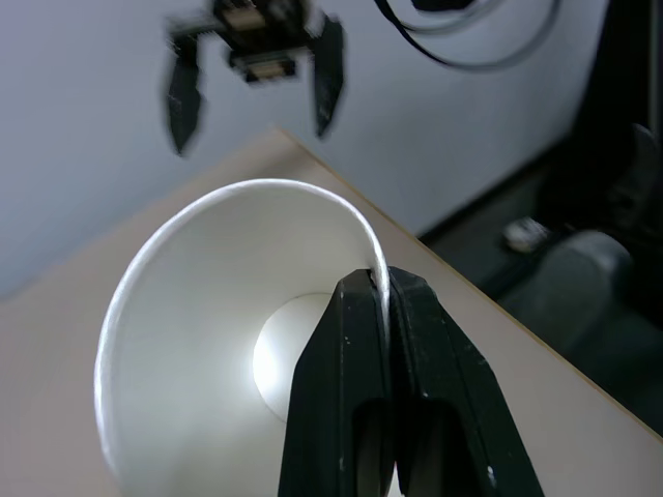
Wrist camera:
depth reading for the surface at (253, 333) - 0.15 meters
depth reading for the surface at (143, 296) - 0.10 meters
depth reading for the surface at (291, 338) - 0.15 meters
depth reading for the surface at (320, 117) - 0.21 meters
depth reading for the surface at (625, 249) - 0.44 meters
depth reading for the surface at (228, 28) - 0.23 meters
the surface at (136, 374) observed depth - 0.09 meters
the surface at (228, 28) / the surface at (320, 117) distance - 0.08 meters
